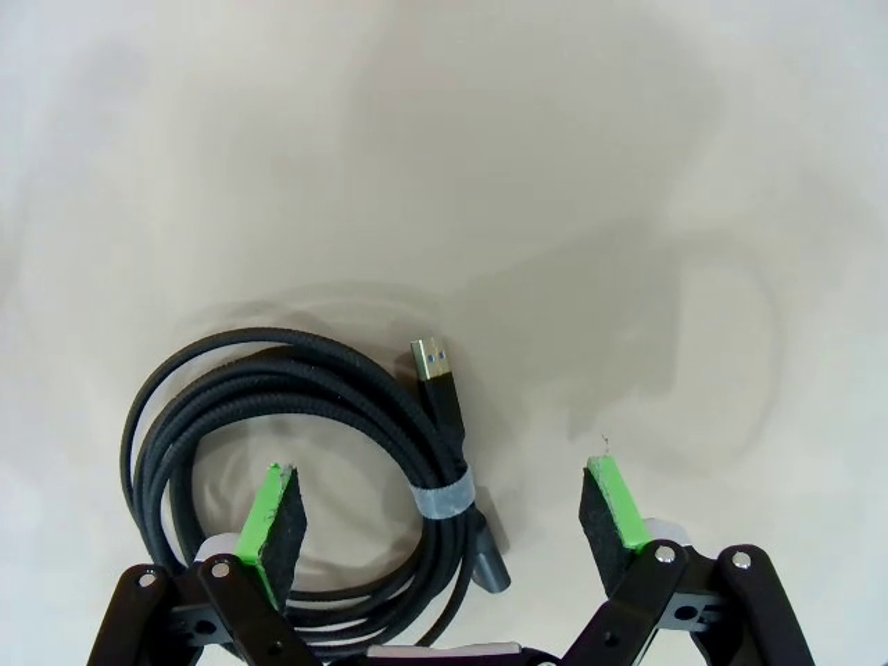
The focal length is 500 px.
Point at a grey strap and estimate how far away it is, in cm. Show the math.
Pixel: (447, 494)
Edge pixels: (416, 505), (473, 488)
Size in pixels = √((473 - 416)² + (505 - 488)²) = 59 px
Actual size ≈ 1.9 cm
Distance from the camera = focal length × actual size / size in pixels = 500 × 1.9 / 59 = 16.1 cm
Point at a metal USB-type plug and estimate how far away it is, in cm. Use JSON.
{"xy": [432, 361], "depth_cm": 15.4}
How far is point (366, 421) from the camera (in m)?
0.147
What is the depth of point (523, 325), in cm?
16.3
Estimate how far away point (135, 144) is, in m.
0.142
